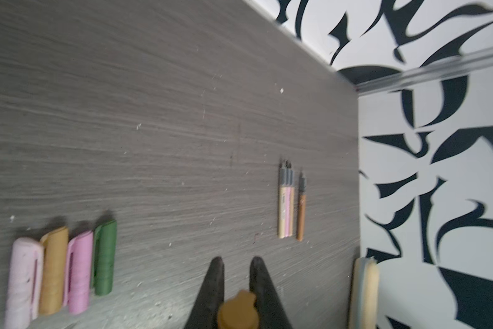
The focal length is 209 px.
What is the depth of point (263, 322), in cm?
6.1
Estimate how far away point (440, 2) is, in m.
0.38
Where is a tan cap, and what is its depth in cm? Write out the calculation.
Pixel: (237, 316)
Edge pixels: (217, 318), (259, 318)
Size in the image = 259 − 217 = 42 px
Real size ≈ 1.3 cm
Distance from the camera = focal length × real size ÷ size in the image = 209 × 1.3 ÷ 42 = 6.5 cm
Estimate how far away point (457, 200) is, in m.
0.52
